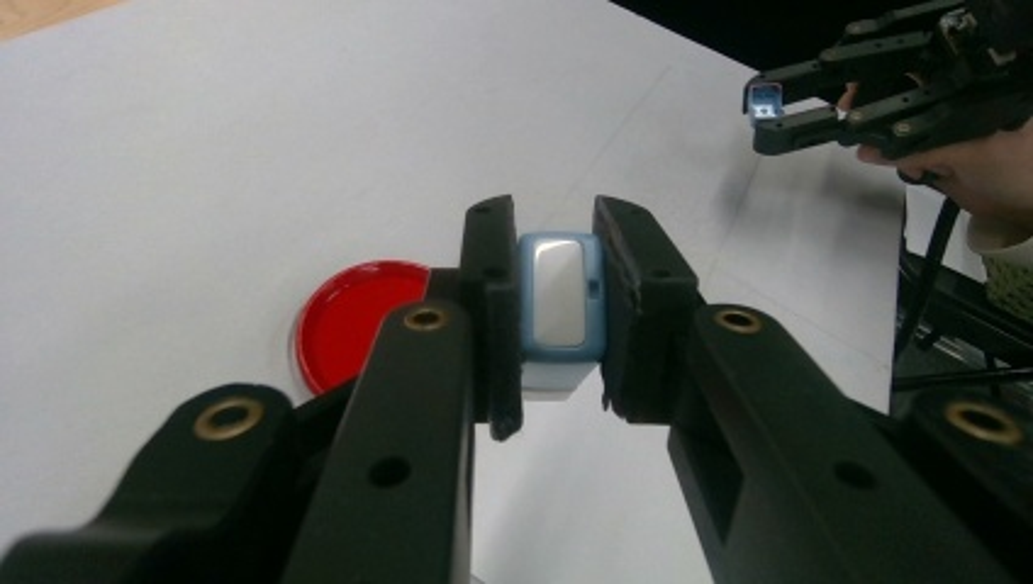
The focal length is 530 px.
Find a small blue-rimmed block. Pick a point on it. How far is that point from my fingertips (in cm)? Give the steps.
Where the fingertips would meet: at (540, 269), depth ≈ 10.8 cm
Small blue-rimmed block: at (561, 256), depth ≈ 10.3 cm
Forward = object depth − fingertip depth = 10.3 − 10.8 = -0.5 cm
Right of the fingertips ≈ 0.4 cm
Down from the fingertips ≈ -0.2 cm
Straight-line distance = √(forward² + right² + down²) = √((-0.5)² + 0.4² + (-0.2)²) = 0.7 cm
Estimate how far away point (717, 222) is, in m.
0.321
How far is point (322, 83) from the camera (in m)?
0.315
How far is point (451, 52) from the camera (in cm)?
36.5
